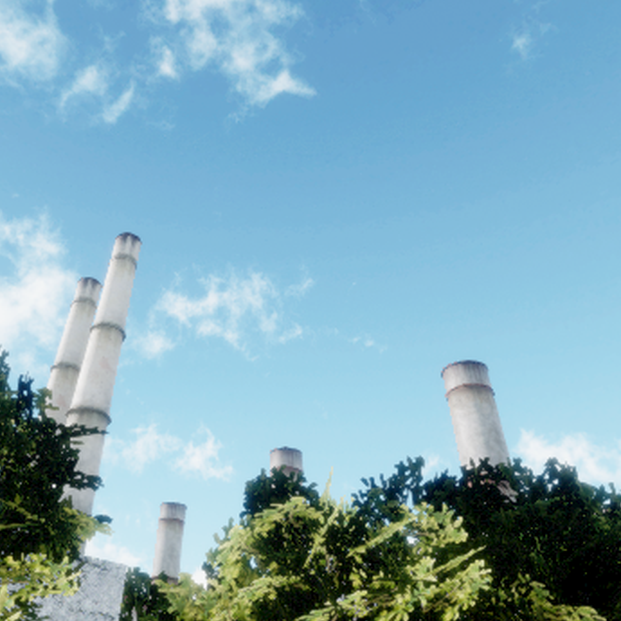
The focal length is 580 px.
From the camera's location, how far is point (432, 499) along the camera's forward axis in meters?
17.4

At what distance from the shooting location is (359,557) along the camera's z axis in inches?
417

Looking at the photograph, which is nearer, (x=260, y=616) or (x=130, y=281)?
(x=260, y=616)

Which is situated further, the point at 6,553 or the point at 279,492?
the point at 6,553

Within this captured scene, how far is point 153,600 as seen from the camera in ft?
97.8

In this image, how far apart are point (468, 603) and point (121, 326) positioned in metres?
31.8

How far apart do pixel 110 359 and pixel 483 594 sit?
30262mm

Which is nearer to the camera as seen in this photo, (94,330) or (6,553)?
(6,553)

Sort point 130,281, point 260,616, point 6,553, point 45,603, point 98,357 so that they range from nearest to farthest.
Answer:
point 260,616 < point 6,553 < point 45,603 < point 98,357 < point 130,281

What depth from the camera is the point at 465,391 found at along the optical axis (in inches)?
2910

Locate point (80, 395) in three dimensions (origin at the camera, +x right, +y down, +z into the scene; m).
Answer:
(-14.31, 5.09, 34.07)

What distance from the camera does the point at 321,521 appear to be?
10.9 meters

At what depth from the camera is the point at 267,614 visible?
34.9 feet

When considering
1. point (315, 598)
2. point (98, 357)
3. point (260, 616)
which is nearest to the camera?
point (260, 616)

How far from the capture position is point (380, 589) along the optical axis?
10356 millimetres

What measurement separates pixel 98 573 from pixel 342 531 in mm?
13227

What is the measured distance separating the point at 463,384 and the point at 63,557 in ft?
215

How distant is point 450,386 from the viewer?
248ft

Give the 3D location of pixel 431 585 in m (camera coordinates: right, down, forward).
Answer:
(1.95, 4.69, 10.84)

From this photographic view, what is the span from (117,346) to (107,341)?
0.87m

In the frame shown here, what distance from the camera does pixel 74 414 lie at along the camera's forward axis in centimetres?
3330

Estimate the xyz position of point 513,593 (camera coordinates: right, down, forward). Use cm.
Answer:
(321, 459, 1059)

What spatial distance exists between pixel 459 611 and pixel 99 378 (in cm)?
2888
